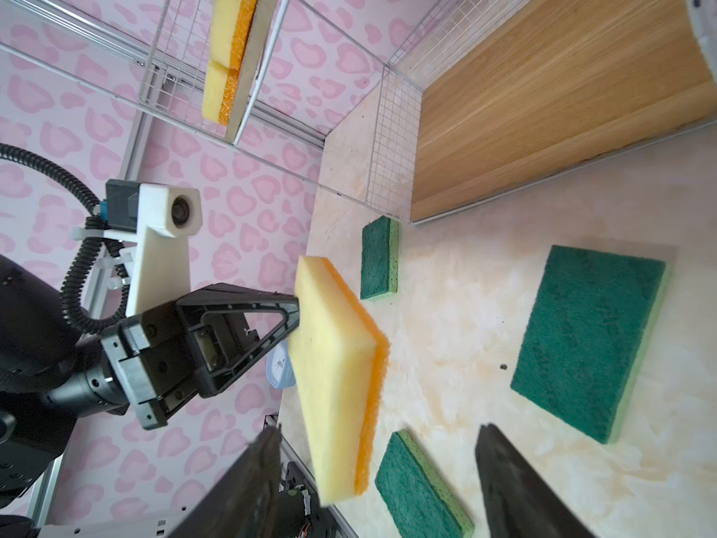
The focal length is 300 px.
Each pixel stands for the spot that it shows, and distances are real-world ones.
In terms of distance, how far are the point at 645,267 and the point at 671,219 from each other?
0.040m

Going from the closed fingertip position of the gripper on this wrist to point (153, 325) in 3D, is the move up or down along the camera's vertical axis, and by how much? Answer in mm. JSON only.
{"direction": "up", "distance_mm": 19}

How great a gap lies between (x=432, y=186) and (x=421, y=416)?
262 mm

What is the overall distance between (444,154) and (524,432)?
29.6cm

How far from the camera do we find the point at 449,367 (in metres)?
0.320

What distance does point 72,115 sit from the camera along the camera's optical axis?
0.653 meters

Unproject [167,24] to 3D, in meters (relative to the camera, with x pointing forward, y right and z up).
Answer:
(0.631, -0.379, 0.458)

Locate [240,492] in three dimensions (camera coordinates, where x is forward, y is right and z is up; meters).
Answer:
(0.069, -0.026, -0.047)

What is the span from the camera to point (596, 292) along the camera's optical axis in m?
0.197

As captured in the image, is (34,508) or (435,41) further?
(34,508)

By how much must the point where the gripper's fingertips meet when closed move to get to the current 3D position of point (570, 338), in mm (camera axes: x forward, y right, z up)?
(112, 147, 4)

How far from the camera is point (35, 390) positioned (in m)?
0.219

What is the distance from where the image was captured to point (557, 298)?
0.719 feet

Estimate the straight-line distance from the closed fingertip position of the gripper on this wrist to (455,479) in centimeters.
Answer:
25.8

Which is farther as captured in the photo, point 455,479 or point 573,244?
point 455,479

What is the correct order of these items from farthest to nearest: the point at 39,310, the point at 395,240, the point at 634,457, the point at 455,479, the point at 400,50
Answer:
the point at 400,50
the point at 395,240
the point at 455,479
the point at 39,310
the point at 634,457

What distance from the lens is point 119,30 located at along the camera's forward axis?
0.667 metres

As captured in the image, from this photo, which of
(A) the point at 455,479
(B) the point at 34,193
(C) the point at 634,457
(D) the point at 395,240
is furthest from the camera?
(B) the point at 34,193

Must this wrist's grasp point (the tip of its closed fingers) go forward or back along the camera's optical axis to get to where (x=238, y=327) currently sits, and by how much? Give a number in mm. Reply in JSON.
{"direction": "forward", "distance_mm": 138}

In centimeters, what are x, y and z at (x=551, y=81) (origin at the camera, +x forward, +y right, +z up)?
(26.4, 17.7, 16.0)

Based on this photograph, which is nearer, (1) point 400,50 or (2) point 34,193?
(1) point 400,50

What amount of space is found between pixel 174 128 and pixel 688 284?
0.904 meters

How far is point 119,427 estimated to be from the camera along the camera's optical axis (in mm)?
668

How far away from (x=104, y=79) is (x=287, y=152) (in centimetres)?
39.4

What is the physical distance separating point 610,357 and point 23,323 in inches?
14.52

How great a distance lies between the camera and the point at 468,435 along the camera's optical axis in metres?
0.286

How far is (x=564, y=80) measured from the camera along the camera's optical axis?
255 mm
